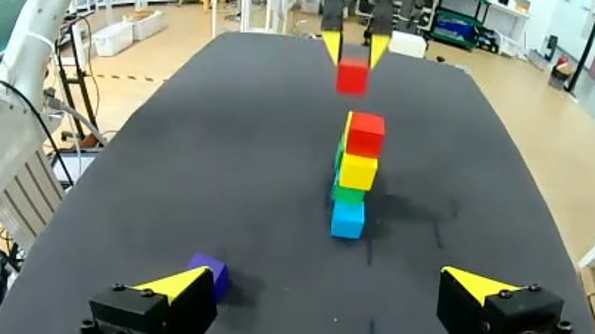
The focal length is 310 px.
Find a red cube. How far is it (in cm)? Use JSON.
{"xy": [352, 71], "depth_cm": 29.4}
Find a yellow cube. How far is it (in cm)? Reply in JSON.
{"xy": [360, 169], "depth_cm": 28.8}
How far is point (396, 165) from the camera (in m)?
0.432
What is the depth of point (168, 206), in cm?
31.2
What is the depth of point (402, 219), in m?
0.355
